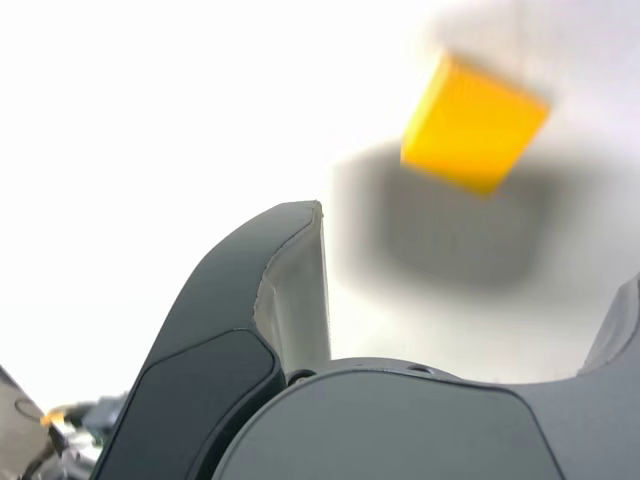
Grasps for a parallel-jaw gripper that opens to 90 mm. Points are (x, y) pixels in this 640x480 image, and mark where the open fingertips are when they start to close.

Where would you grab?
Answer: [[418, 176], [521, 45]]

